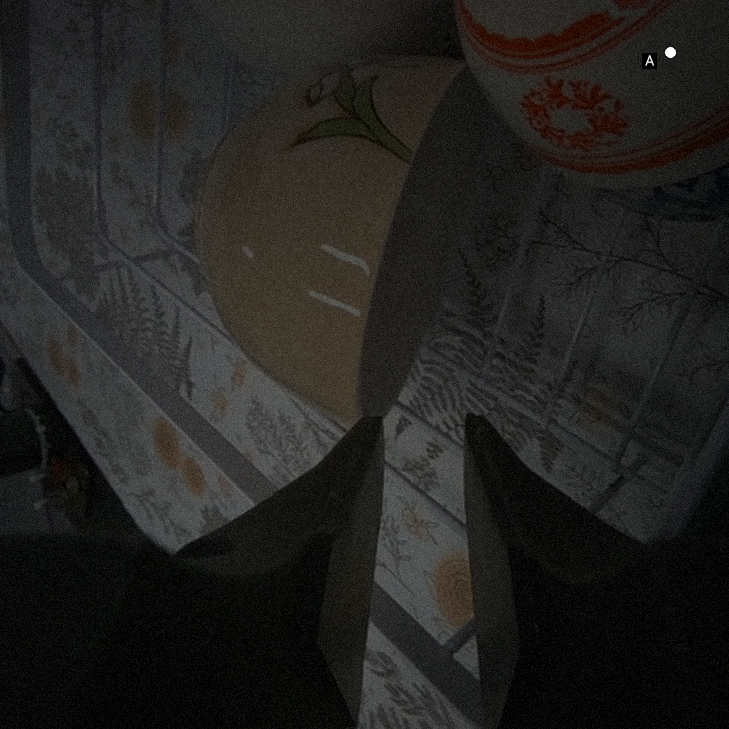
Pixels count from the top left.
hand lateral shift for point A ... Right by 5 centimeters
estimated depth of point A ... 12 centimeters
